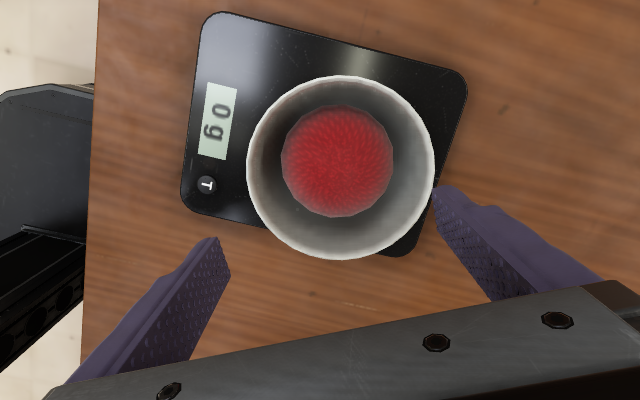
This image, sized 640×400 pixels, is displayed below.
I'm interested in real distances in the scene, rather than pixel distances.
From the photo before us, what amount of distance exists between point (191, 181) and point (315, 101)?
5.18 inches

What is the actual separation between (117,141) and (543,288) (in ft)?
1.127

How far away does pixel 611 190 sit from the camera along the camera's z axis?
33.4cm

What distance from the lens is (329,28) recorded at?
296mm

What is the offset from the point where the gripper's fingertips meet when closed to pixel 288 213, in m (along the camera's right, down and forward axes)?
(-0.029, -0.007, 0.106)

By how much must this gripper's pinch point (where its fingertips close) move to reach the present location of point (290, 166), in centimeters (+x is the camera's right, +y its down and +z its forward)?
(-2.4, -4.1, 6.6)

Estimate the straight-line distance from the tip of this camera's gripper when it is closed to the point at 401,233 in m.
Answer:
0.097

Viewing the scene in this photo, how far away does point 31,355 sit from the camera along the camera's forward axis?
1.425 metres

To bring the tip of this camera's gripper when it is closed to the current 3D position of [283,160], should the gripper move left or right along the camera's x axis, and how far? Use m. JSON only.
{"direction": "left", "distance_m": 0.029}

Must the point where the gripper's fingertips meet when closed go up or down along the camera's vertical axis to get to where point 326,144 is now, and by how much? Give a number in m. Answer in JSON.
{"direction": "up", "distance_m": 0.054}

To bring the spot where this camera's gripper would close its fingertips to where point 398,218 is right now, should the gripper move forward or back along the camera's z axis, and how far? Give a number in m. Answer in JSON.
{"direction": "forward", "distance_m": 0.093}

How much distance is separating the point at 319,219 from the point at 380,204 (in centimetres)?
5.2

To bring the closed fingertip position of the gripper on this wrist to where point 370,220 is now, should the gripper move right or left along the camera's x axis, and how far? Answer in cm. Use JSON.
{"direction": "right", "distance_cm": 3.8}

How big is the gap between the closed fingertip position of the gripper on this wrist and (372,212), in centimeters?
12.2

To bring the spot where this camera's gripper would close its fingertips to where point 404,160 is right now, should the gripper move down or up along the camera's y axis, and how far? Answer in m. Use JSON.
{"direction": "up", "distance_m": 0.048}

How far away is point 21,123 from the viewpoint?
35.73 inches

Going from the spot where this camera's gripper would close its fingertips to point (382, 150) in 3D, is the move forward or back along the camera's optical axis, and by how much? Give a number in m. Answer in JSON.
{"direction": "forward", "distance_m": 0.061}

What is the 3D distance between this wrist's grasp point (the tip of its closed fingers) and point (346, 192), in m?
0.065

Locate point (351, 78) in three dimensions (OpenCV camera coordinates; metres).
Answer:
(0.020, -0.078, 0.232)

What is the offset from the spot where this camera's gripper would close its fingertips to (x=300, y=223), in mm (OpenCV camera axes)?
(-19, 2, 107)
